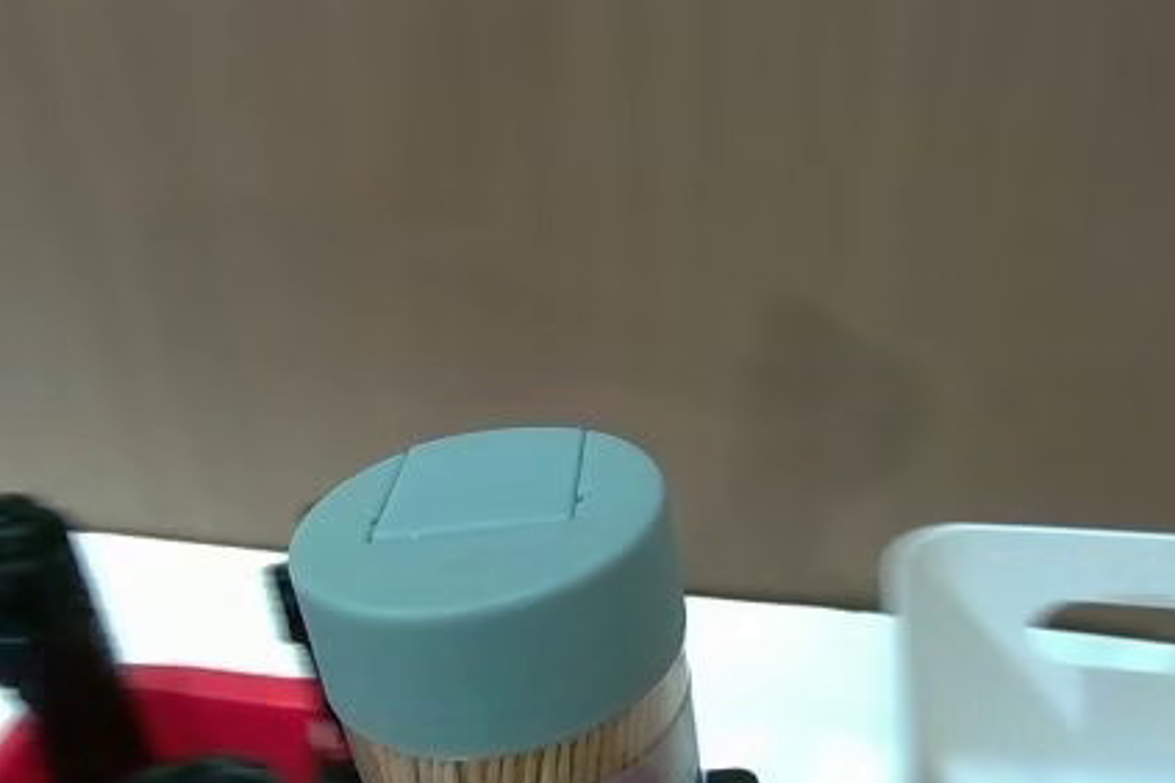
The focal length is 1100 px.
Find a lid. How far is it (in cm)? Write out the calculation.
Location: (487, 581)
Endpoints: (307, 623), (676, 561)
Span in pixels = √((676 - 307)² + (623 - 561)²) = 374 px
Real span ≈ 4.2 cm
Depth = focal length · real span / span in pixels = 1100 · 4.2 / 374 = 12.4 cm
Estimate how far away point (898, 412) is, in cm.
46.8
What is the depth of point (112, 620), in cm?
56.5
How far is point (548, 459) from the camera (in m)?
0.139
